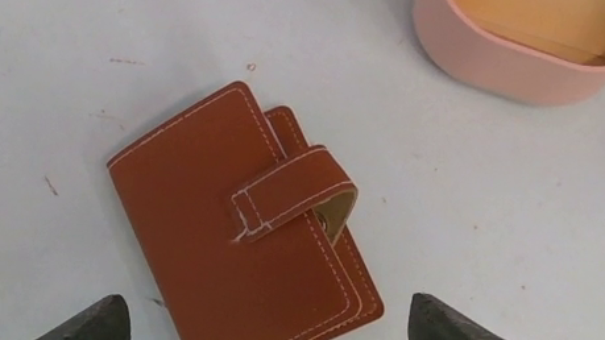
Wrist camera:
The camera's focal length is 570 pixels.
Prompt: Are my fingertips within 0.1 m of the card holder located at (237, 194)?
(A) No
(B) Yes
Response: B

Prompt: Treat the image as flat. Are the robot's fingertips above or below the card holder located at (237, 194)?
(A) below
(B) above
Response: A

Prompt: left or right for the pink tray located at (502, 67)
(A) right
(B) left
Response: A

